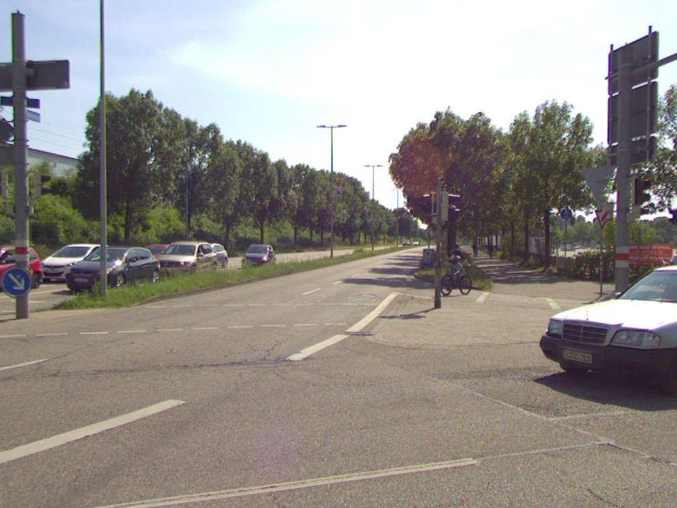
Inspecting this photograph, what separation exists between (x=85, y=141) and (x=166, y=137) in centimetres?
625

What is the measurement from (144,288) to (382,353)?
35.1ft

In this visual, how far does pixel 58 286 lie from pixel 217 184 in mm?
40054

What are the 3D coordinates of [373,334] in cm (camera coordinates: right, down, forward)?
(63, 141, 1217)

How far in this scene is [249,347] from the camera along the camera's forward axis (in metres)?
10.4

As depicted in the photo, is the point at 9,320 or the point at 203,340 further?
the point at 9,320

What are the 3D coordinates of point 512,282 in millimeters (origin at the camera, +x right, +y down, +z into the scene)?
(7747, 1255, 30316)

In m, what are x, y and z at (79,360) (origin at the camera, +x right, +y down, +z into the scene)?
(-3.59, 1.41, 8.98)

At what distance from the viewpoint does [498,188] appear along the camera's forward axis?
35.3 metres

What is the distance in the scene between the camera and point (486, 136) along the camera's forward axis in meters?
34.1

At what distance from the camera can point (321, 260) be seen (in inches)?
1735

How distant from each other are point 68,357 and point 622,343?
7157 mm

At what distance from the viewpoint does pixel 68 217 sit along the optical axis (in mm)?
53367

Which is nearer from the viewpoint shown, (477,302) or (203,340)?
(203,340)

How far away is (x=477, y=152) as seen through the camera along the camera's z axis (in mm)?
35058

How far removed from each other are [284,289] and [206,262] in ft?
12.5

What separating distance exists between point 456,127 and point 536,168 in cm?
579

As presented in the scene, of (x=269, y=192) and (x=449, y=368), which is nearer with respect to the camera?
(x=449, y=368)

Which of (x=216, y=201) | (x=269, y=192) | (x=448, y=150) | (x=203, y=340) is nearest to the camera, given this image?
(x=203, y=340)

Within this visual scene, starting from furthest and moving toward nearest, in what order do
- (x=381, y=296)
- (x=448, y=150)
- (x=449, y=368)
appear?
(x=448, y=150) > (x=381, y=296) > (x=449, y=368)

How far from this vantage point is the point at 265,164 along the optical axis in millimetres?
71451

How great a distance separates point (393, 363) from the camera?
355 inches

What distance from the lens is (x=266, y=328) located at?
41.5ft
